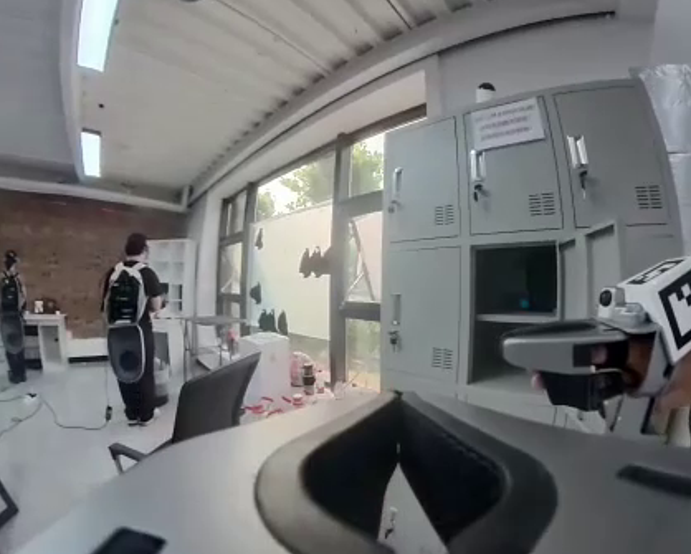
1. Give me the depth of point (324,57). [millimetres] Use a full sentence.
From the viewpoint of this photo, point (324,57) is 1521 millimetres away.
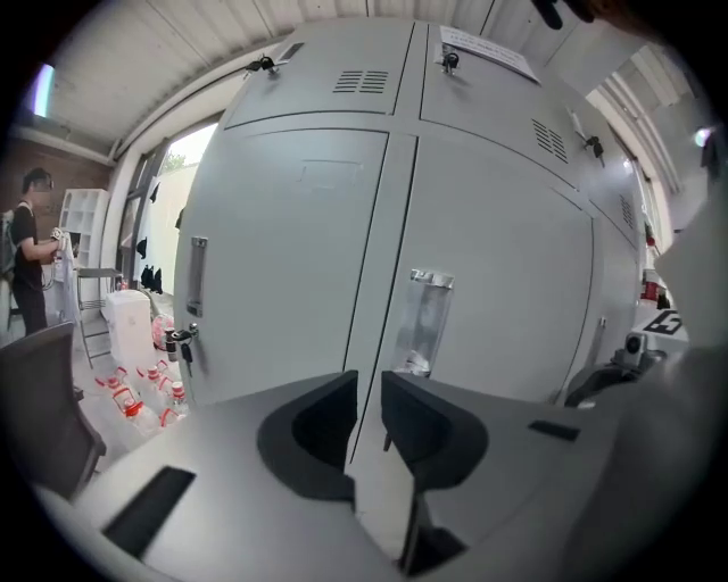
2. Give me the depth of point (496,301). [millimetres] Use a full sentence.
From the viewpoint of this photo, point (496,301) is 152 millimetres away.
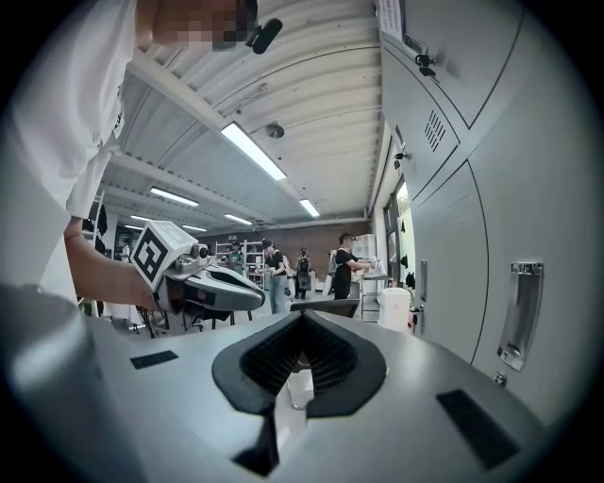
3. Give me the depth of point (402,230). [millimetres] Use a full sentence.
From the viewpoint of this photo, point (402,230) is 2369 millimetres away.
